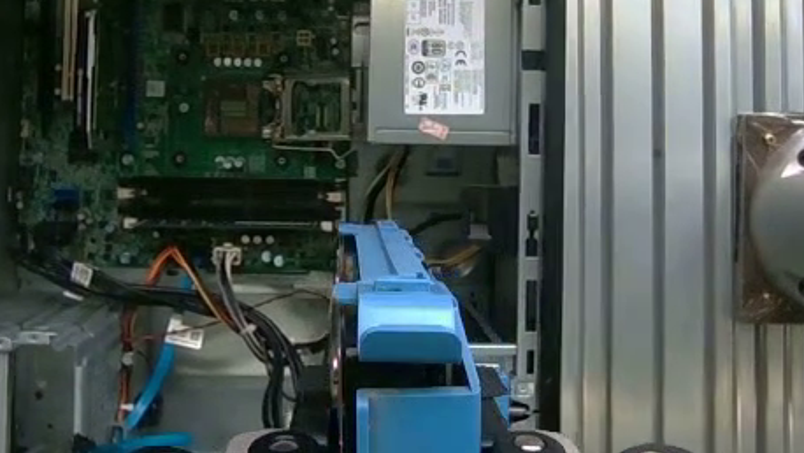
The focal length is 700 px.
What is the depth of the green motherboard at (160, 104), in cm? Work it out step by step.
Actual size ≈ 24.2 cm
Endpoints: (23, 98), (351, 113)
Apparent size = √((351 - 23)² + (113 - 98)²) = 328 px
Depth = focal length · actual size / apparent size = 700 · 24.2 / 328 = 51.6 cm
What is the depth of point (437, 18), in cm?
37.3
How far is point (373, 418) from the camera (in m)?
0.118
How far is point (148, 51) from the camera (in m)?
0.512
